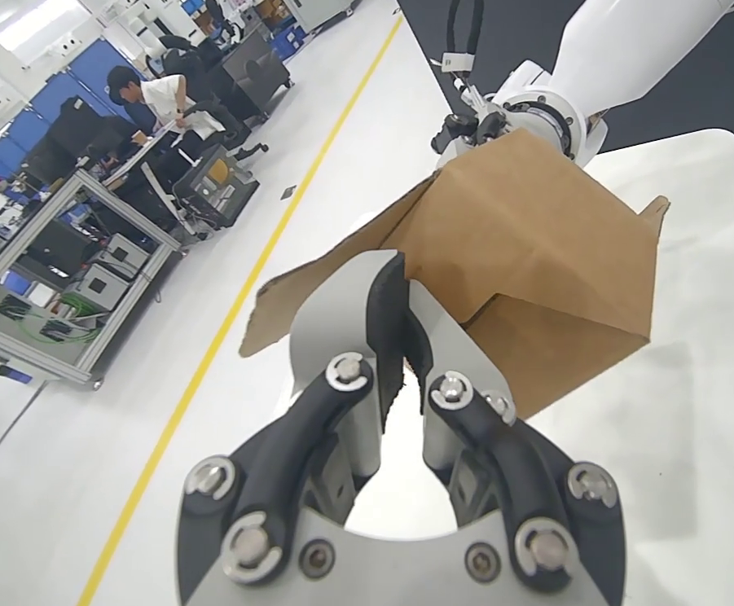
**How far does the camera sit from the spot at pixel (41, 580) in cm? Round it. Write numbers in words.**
one hundred ninety-one centimetres

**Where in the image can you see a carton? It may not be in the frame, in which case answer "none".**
(533, 261)

